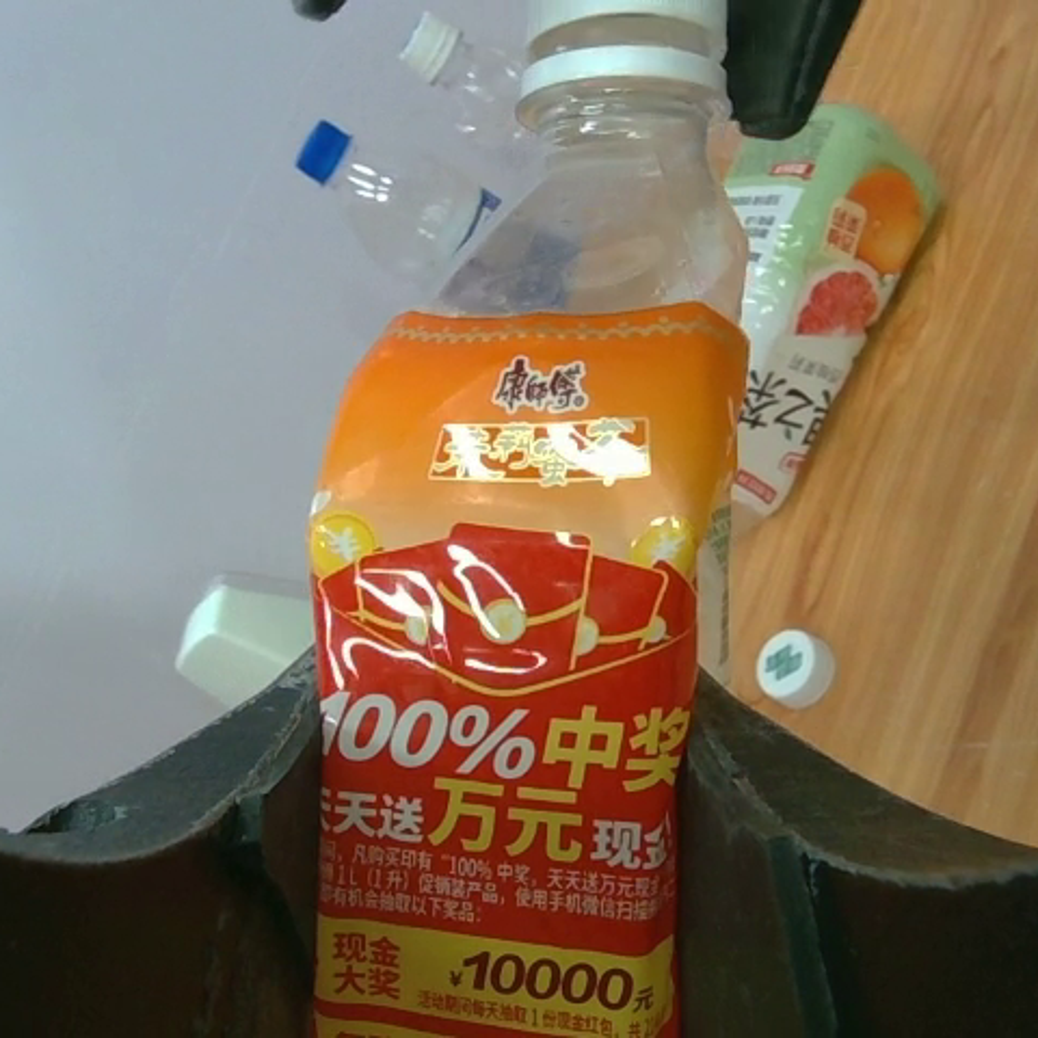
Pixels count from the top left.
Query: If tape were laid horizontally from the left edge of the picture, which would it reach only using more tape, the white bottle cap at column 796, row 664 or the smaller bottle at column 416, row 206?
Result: The white bottle cap.
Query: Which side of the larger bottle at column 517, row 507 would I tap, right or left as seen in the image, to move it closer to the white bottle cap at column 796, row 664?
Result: Left.
